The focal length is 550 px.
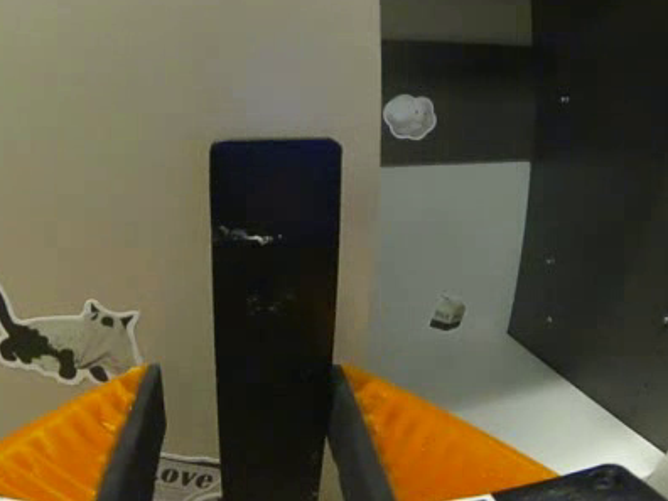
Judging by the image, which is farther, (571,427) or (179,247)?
(571,427)

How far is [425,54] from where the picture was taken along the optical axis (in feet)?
1.48

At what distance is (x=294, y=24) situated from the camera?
0.440 ft

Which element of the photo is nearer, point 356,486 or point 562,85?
point 356,486

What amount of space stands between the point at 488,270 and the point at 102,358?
17.38 inches

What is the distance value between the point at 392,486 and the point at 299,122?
106 mm

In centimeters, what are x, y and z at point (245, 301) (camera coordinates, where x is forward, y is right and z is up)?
(12.3, -2.0, -1.4)

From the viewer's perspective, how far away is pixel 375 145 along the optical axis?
0.491 feet

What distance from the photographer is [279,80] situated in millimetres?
139

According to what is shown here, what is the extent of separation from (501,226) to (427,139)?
0.13 metres

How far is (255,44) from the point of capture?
134 mm

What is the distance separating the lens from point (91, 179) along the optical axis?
0.14 m

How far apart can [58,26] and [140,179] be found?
0.06 meters

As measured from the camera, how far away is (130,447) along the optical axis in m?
0.11

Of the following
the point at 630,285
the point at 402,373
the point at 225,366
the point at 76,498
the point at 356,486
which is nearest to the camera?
the point at 76,498

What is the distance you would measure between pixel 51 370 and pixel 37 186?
71mm

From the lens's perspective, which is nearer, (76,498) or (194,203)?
(76,498)

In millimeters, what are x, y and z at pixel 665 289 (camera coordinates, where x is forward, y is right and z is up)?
(344, 243, -47)

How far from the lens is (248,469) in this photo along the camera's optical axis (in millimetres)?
146

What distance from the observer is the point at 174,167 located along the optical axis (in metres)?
0.14

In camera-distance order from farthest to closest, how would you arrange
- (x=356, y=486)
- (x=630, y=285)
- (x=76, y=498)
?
1. (x=630, y=285)
2. (x=356, y=486)
3. (x=76, y=498)

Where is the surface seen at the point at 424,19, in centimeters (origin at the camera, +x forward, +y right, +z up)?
(43.6, 8.7, 22.8)

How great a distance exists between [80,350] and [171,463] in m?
0.06
